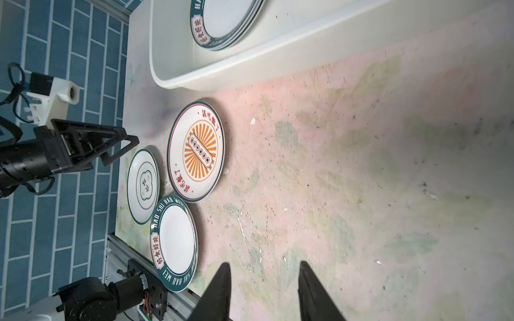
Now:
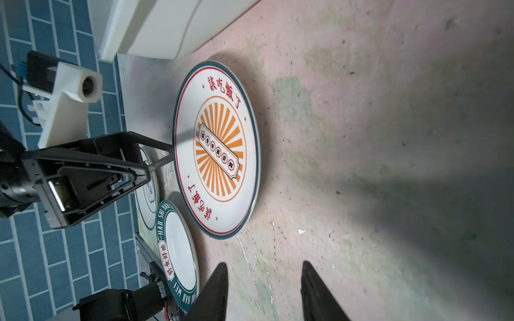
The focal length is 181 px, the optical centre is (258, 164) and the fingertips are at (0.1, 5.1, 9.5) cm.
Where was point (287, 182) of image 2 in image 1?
[279, 180]
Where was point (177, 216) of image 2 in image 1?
[180, 208]
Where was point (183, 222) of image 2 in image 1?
[188, 212]
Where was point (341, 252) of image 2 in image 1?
[307, 218]
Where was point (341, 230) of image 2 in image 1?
[308, 205]
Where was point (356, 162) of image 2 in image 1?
[318, 169]
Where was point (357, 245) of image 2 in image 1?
[316, 213]
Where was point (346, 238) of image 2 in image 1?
[310, 209]
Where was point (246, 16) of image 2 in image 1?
[263, 83]
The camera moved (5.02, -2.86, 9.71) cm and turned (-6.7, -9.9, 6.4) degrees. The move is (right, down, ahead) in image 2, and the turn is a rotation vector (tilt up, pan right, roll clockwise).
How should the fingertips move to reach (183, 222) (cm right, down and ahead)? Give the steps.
In image 1: (188, 212)
Lens distortion: small
With the camera's turn undone = (188, 212) rotated by (6.7, 9.9, -6.4) degrees = (227, 193)
Parallax in x = 227 − 183 = 44 px
Pixels from centre = 227 − 258 = -31 px
Depth = (focal length × move right − pixels from centre × move ahead) ÷ parallax = (181 × 5.02 − (-31) × 9.71) ÷ 44 = (908.62 − (-301.01)) ÷ 44 = 1209.63 ÷ 44 = 27.5 cm
Right of the camera ≈ -11.4 cm
Down from the camera ≈ 8.1 cm
Offset = (right, down, depth) − fingertips = (-11.4, 8.1, 27.5) − (0.1, 5.1, 9.5) = (-11.5, 3.0, 18.0) cm
Between the fingers? no
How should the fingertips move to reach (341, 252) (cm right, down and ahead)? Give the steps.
In image 1: (307, 218)
Lens distortion: small
With the camera's turn undone = (307, 218) rotated by (6.7, 9.9, -6.4) degrees = (346, 191)
Parallax in y = 191 − 252 = -61 px
Pixels from centre = 191 − 164 = 27 px
Depth = (focal length × move down − pixels from centre × move ahead) ÷ parallax = (181 × (-2.86) − 27 × 9.71) ÷ (-61) = (-517.66 − 262.17) ÷ (-61) = -779.83 ÷ (-61) = 12.8 cm
Right of the camera ≈ 5.9 cm
Down from the camera ≈ 5.8 cm
Offset = (right, down, depth) − fingertips = (5.9, 5.8, 12.8) − (0.1, 5.1, 9.5) = (5.8, 0.7, 3.3) cm
Between the fingers? no
